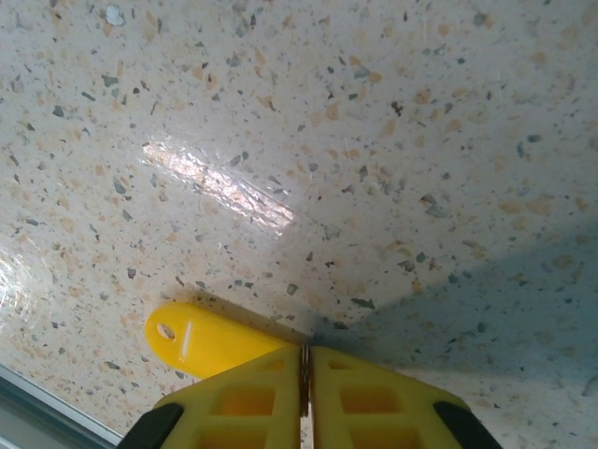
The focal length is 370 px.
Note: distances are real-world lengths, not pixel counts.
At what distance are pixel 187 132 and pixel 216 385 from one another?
55 millimetres

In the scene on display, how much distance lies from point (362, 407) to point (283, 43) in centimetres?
7.4

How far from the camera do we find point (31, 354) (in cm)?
12.5

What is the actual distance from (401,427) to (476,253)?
0.040m

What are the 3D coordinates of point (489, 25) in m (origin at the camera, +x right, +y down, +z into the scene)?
(0.033, -0.036, 0.064)

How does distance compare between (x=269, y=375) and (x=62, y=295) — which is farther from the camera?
(x=62, y=295)

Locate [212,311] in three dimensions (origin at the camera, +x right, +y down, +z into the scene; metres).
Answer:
(-0.024, 0.023, 0.100)

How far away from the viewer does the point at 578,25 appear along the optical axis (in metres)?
0.061

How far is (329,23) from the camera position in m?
0.070

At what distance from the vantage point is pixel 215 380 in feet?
0.238

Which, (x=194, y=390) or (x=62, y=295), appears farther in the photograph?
(x=62, y=295)

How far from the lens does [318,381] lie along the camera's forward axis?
72mm

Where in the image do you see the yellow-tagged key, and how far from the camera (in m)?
(220, 342), 0.097 m

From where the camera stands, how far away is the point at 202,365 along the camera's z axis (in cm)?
10.0

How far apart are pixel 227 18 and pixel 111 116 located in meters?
0.037

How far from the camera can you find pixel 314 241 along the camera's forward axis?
86 millimetres

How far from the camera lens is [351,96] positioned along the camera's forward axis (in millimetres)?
73

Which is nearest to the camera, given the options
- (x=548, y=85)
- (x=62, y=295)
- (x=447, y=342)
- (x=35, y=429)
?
(x=548, y=85)
